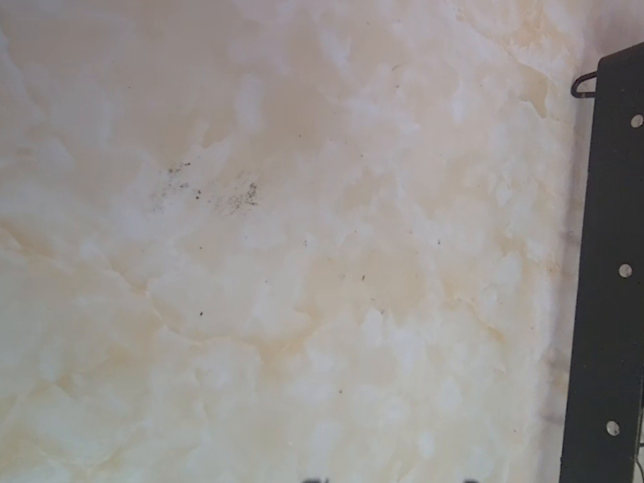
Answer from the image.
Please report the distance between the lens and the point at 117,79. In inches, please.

around 8.1 inches

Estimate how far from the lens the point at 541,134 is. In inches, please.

around 12.4 inches

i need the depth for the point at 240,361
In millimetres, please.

around 225 millimetres

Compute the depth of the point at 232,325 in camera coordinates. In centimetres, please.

around 22.3 centimetres

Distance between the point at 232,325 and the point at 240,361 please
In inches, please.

around 0.7 inches

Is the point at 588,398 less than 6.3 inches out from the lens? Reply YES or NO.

NO

